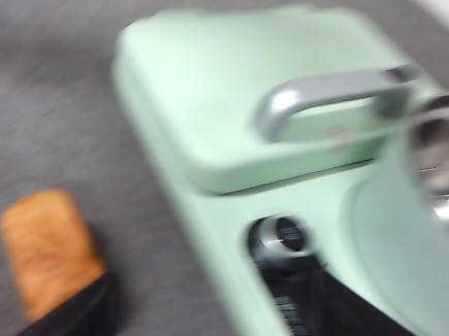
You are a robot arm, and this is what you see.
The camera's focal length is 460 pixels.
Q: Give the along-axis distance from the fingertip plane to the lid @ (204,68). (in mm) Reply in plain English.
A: The forward distance from the fingertips along the approach axis to the lid @ (204,68) is 257 mm.
